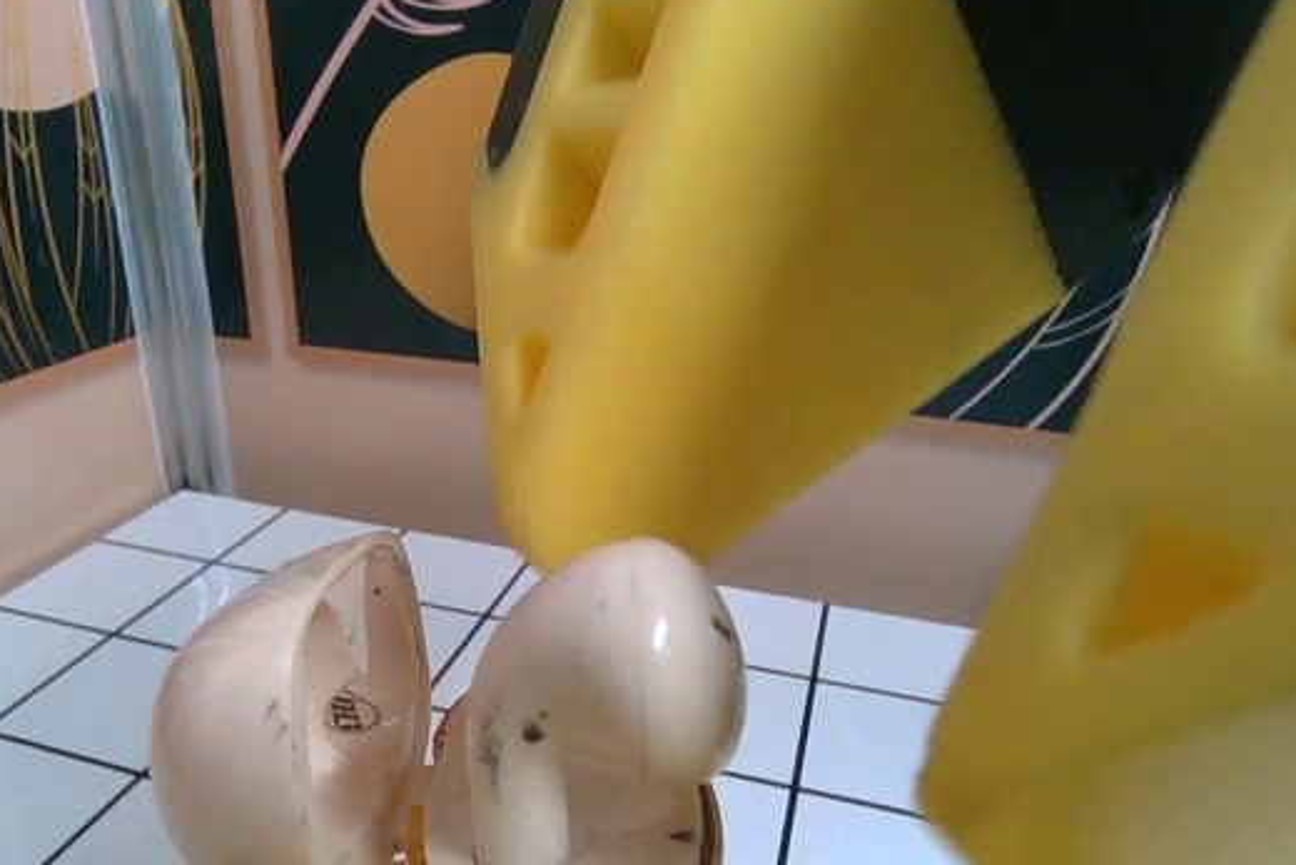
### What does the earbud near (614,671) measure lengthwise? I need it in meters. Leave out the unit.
0.020

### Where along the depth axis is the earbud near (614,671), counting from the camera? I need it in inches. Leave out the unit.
2.3

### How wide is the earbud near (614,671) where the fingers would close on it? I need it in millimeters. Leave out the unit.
13

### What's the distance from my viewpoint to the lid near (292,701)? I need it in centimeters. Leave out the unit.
6.0

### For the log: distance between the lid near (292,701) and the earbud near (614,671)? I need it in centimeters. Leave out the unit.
2.0

